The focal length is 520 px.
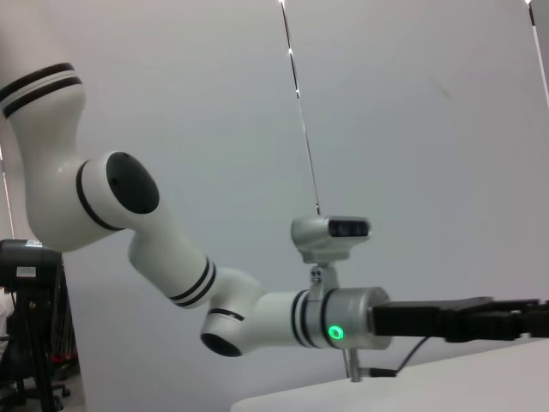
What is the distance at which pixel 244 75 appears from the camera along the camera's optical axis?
32.28 inches

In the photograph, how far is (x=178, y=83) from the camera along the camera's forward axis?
0.815m

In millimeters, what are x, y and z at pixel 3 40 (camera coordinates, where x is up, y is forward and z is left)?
(133, 420, 222)

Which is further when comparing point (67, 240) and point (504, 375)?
point (504, 375)

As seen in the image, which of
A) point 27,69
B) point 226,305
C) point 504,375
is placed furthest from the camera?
point 504,375

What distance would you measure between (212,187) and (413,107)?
341 millimetres

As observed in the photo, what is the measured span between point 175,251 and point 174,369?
0.371m

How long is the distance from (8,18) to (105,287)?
47.7 cm

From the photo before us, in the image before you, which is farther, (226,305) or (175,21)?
(175,21)

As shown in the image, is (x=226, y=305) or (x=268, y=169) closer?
(x=226, y=305)

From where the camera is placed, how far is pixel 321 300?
20.20 inches

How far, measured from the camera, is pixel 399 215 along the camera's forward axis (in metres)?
0.821

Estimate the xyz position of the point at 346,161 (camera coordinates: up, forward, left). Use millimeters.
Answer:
(72, 821, -105)

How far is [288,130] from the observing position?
82.0 centimetres

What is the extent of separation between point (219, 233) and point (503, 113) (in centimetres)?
48.7

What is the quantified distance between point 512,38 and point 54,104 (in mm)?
706

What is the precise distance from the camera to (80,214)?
44.8 cm

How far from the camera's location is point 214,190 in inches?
31.99

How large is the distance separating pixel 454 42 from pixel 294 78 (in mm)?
259

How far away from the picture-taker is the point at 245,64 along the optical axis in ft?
2.691

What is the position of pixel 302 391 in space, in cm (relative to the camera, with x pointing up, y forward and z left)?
(-27.9, 78.9, -3.3)

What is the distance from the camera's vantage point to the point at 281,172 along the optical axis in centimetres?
81.8

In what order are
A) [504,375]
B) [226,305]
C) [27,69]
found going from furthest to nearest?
[504,375], [226,305], [27,69]
